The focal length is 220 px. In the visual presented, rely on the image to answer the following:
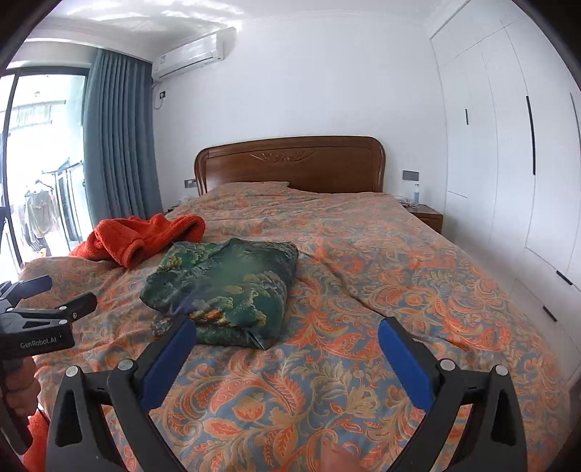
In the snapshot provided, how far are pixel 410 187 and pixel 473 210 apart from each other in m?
0.73

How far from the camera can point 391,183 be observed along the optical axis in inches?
77.83

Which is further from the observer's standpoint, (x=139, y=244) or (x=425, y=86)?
(x=425, y=86)

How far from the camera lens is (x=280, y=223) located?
1092 mm

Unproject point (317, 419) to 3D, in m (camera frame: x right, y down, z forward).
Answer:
(0.033, 0.190, 0.200)

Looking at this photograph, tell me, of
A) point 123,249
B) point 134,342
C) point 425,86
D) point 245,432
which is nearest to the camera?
point 245,432

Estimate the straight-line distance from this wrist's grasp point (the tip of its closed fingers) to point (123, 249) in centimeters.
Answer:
74.1

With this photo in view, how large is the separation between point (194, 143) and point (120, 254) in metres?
1.91

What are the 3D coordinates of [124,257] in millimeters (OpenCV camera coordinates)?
(-541, 19, 597)

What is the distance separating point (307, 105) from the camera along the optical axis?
180.0 centimetres

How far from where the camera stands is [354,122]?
1.80 meters

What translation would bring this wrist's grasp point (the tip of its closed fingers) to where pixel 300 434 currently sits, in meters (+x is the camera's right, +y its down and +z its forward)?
(0.012, 0.162, 0.054)

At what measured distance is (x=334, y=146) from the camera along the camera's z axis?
1865 millimetres

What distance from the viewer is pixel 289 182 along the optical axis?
1.94 meters

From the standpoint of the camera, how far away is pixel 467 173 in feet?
4.45

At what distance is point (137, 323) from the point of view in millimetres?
379

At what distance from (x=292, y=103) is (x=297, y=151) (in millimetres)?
531

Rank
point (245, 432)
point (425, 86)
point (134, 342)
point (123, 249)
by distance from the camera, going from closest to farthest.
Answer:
point (245, 432), point (134, 342), point (123, 249), point (425, 86)

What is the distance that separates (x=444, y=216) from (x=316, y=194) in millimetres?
1366

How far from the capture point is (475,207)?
1.32 metres

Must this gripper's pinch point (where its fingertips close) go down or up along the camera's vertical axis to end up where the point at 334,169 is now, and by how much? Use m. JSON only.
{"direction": "up", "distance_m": 0.777}

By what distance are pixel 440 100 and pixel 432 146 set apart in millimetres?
539

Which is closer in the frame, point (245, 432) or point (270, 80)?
point (245, 432)

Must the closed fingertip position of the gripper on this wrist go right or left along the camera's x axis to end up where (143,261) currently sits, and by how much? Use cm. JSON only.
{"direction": "left", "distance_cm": 51.3}

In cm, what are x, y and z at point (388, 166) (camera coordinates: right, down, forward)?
(97.8, -83.1, 191.8)

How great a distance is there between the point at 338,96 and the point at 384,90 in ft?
1.57
